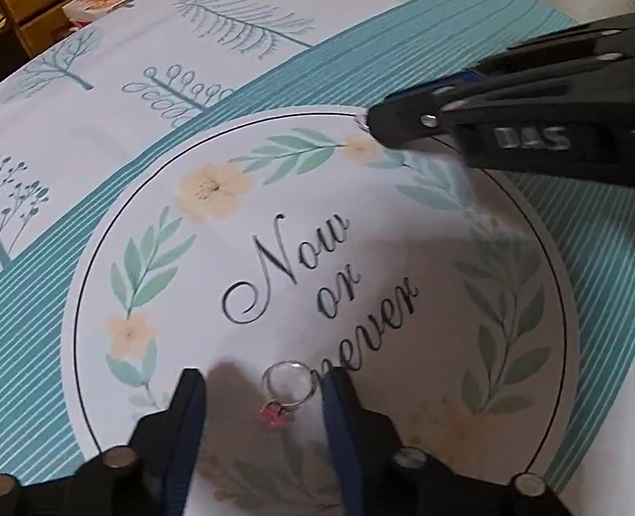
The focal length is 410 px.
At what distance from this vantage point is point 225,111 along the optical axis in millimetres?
199

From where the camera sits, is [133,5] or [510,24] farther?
[133,5]

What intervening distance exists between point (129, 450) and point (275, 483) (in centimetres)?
5.8

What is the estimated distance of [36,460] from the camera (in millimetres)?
112

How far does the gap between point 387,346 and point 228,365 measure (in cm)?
5.5

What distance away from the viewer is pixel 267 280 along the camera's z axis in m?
0.150

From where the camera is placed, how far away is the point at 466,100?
0.102 m

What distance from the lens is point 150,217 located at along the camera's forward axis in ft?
0.544

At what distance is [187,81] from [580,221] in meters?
0.222

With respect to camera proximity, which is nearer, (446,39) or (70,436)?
(70,436)

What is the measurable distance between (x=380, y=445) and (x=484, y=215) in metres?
0.114

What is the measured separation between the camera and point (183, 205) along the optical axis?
168mm

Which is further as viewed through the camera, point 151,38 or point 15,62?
point 15,62

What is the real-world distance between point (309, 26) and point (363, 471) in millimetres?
261

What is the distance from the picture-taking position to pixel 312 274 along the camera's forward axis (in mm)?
151

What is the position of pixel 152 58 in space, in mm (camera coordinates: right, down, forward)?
(-105, -136, 233)

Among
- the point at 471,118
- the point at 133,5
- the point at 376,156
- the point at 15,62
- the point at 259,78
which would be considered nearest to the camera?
the point at 471,118

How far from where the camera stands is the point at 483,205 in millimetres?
166

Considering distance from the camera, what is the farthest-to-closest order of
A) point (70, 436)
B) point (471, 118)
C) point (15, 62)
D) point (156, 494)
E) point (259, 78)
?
point (15, 62) → point (259, 78) → point (70, 436) → point (471, 118) → point (156, 494)

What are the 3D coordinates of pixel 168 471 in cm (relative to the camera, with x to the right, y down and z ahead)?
(-2.9, 4.3, 7.0)

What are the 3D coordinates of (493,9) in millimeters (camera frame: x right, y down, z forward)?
(151, -202, 267)

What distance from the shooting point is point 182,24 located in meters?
0.256

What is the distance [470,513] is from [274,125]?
17.8 centimetres
